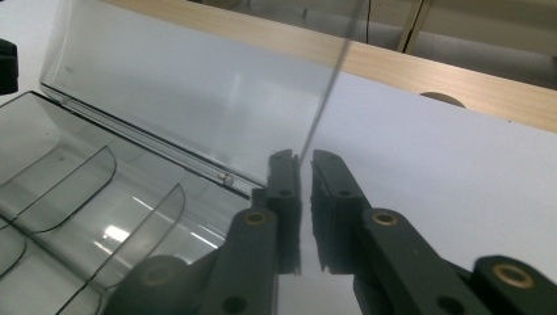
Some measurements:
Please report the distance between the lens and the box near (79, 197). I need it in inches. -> Around 7.0 inches
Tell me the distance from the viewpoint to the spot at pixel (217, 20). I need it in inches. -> Around 15.3 inches
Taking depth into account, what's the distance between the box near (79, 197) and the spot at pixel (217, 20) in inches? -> Around 11.9 inches
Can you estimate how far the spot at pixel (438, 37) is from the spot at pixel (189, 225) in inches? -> Around 55.6 inches
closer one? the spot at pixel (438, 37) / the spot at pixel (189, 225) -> The spot at pixel (189, 225)
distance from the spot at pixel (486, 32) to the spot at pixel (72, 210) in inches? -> Around 56.5 inches
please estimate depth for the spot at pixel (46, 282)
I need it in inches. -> Around 5.7 inches
